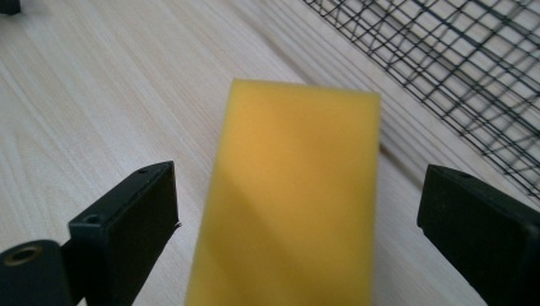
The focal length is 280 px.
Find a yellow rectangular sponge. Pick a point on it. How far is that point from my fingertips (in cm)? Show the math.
Where the fingertips would meet: at (291, 169), depth ≈ 11.2 cm
Yellow rectangular sponge: at (284, 251), depth ≈ 10.9 cm
Ahead = object depth − fingertip depth = 10.9 − 11.2 = -0.3 cm
Right of the fingertips ≈ -0.3 cm
Down from the fingertips ≈ 3.3 cm
Total distance = √(ahead² + right² + down²) = √((-0.3)² + (-0.3)² + 3.3²) = 3.3 cm
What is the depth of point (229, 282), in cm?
10.8
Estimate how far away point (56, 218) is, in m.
0.152
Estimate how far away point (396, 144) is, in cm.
14.9
